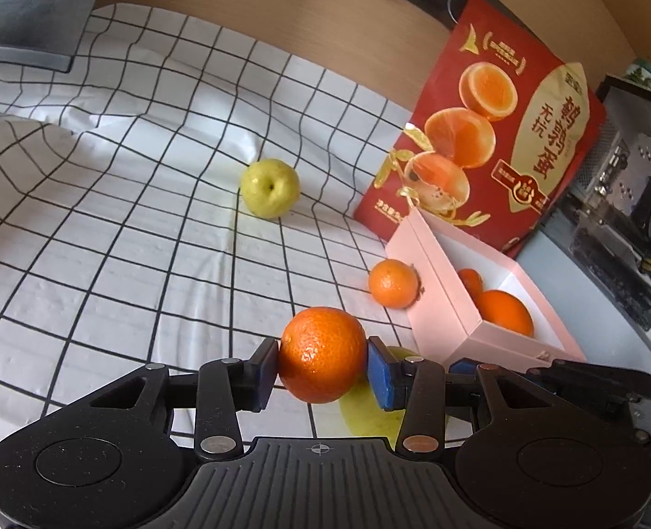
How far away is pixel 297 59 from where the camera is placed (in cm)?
37.1

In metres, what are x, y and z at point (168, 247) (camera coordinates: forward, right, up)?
(0.242, -0.119, 0.013)

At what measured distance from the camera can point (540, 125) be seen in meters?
0.351

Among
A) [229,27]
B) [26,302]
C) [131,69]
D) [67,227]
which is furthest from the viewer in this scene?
[229,27]

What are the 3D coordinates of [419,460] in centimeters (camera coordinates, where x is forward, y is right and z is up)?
(5.8, 1.9, -3.9)

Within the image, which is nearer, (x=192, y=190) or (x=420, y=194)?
(x=192, y=190)

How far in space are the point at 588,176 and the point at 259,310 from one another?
1.895ft

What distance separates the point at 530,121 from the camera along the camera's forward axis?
0.350m

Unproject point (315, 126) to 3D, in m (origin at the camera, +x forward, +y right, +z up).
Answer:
(0.426, -0.012, 0.181)

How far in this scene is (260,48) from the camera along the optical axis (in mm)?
355

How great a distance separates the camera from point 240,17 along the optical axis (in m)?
0.327

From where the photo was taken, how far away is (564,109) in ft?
1.121

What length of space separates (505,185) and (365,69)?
236 millimetres

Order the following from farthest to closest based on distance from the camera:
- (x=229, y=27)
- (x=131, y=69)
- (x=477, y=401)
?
(x=229, y=27), (x=131, y=69), (x=477, y=401)

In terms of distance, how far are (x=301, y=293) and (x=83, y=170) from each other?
0.240m

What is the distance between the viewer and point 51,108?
10.06 inches

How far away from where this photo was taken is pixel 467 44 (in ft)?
1.056

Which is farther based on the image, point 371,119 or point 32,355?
point 371,119

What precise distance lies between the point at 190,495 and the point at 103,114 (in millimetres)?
380

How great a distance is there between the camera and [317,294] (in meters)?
0.285

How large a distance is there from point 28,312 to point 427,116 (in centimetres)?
42.8

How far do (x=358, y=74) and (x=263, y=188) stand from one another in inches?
8.67

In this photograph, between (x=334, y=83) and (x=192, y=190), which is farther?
(x=334, y=83)
